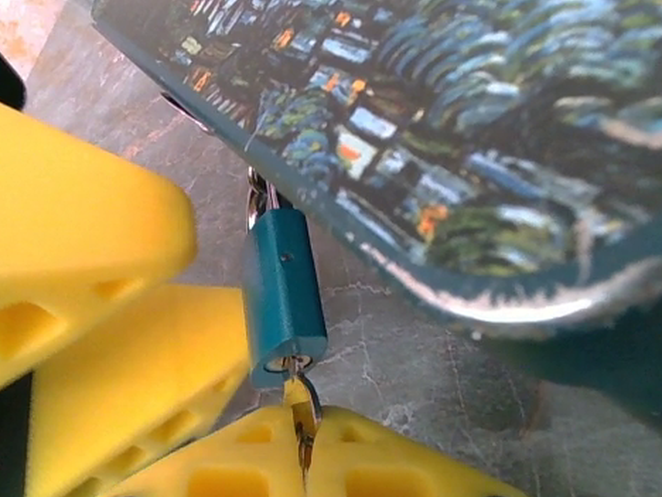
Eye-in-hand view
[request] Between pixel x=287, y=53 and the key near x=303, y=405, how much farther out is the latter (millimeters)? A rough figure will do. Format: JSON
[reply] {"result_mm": 24}
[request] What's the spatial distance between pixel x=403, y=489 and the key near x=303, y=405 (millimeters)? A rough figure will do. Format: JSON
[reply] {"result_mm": 21}
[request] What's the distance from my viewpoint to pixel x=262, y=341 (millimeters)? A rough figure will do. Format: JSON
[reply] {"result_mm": 90}
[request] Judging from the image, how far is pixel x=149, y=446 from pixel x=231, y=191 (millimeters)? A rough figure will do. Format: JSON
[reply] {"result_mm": 110}
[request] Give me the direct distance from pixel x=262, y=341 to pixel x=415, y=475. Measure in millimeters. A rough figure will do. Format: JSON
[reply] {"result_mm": 32}
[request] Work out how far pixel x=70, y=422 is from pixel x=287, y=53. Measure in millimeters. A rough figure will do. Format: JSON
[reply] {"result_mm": 97}
